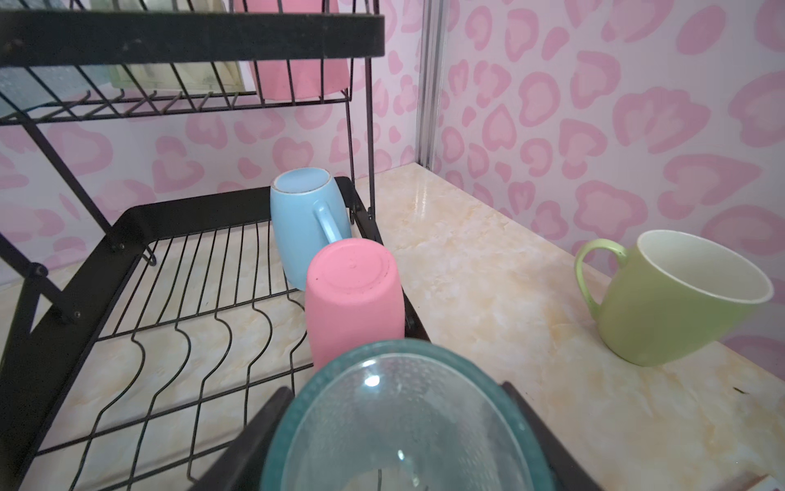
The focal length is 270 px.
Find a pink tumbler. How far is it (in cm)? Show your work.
Location: (353, 283)
Opposite edges: (305, 309), (401, 290)
Size in pixels = sqrt((401 - 305)**2 + (309 - 290)**2) = 98 px
Physical size ~ 6.3 cm
Depth = focal length * physical size / size in pixels = 270 * 6.3 / 98 = 17.4 cm
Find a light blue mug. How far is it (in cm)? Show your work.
Location: (309, 215)
Opposite edges: (275, 236), (348, 218)
Size in pixels = sqrt((348 - 275)**2 + (236 - 218)**2) = 75 px
Physical size ~ 7.3 cm
Depth = focal length * physical size / size in pixels = 270 * 7.3 / 75 = 26.3 cm
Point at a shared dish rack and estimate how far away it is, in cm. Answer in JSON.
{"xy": [181, 277], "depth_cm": 32.4}
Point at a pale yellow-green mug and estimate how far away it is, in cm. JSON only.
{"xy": [685, 289], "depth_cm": 20.3}
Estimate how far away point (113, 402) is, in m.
0.217
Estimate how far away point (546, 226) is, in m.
0.477
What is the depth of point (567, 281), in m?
0.352
